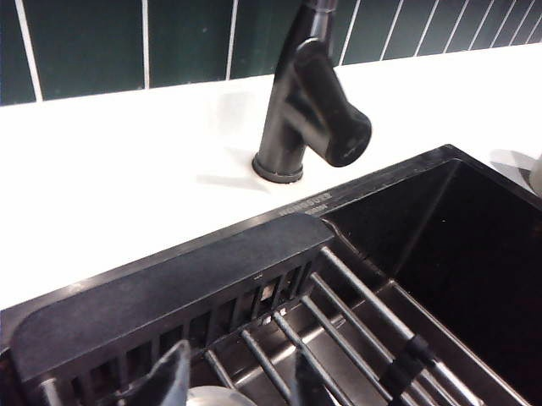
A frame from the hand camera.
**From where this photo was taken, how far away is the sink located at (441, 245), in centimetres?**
about 48.1 centimetres

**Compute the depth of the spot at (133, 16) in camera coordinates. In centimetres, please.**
about 27.0 centimetres

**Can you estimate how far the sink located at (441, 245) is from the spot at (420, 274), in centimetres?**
about 5.6 centimetres

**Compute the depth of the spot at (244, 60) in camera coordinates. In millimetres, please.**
about 351 millimetres

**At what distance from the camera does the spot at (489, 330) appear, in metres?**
about 0.465 metres

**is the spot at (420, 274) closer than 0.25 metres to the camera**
no

